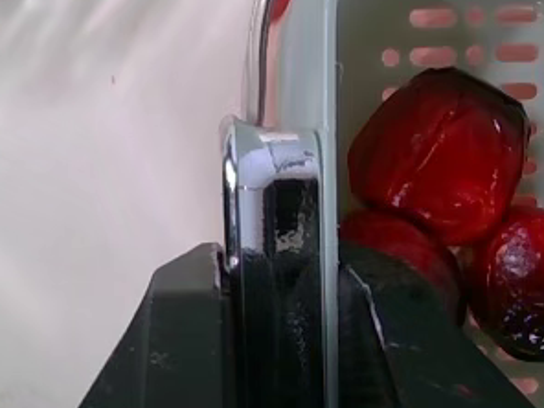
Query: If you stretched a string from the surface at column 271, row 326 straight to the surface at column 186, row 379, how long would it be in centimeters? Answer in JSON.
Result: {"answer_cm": 1.6}
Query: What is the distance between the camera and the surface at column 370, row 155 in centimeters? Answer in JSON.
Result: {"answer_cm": 15.2}
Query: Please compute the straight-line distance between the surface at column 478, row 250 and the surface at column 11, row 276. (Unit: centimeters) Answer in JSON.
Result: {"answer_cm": 11.9}
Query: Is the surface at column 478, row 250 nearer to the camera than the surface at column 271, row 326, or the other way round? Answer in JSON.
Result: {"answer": "surface at column 271, row 326"}
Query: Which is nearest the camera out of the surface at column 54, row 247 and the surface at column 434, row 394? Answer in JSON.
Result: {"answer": "surface at column 434, row 394"}
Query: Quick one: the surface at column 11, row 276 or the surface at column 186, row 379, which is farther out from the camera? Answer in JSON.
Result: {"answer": "surface at column 11, row 276"}
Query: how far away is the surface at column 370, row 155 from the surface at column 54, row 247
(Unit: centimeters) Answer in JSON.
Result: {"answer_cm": 9.0}
